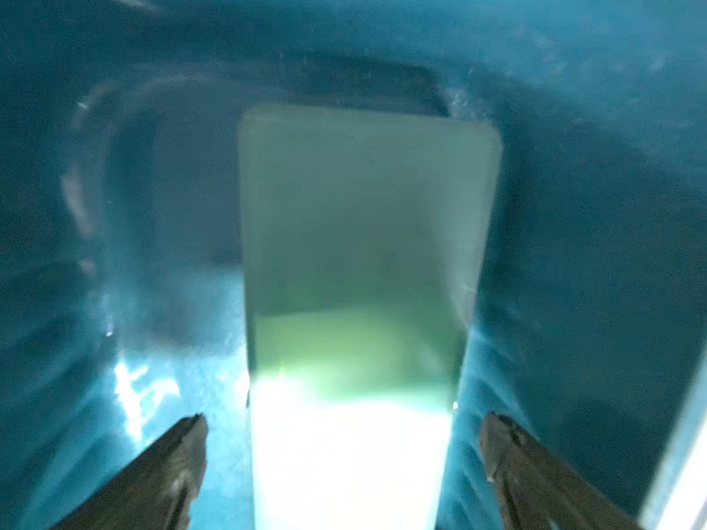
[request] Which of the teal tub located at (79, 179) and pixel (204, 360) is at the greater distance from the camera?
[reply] That's pixel (204, 360).
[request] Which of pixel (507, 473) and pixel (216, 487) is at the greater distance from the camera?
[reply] That's pixel (216, 487).
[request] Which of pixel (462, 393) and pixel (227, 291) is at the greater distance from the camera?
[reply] That's pixel (462, 393).
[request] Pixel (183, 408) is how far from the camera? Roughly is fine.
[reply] Maybe 119 millimetres.
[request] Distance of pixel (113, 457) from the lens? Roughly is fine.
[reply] Somewhere near 118 millimetres.
